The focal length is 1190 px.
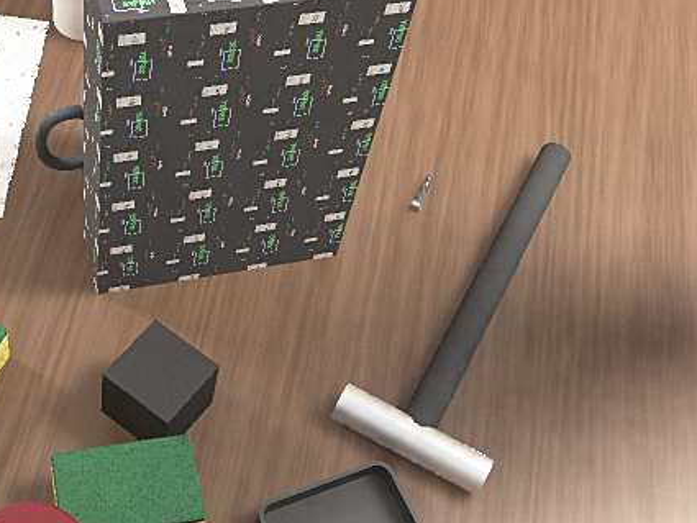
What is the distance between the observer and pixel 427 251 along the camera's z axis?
0.94m

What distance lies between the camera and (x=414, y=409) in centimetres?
83.6

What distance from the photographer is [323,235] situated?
0.89 metres

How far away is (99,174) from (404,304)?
271 mm

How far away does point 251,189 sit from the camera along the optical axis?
2.661 ft

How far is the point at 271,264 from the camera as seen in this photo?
0.90 metres

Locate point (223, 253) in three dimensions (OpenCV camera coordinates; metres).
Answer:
(-0.091, -0.006, 0.869)

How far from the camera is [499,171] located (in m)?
1.00

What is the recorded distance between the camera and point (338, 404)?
0.83m

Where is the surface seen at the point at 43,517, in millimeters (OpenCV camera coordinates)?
(-162, 136, 625)

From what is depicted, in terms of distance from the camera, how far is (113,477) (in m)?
0.75

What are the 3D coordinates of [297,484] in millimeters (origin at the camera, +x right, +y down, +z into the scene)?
(-35, 151, 813)

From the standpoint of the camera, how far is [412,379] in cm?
87.5
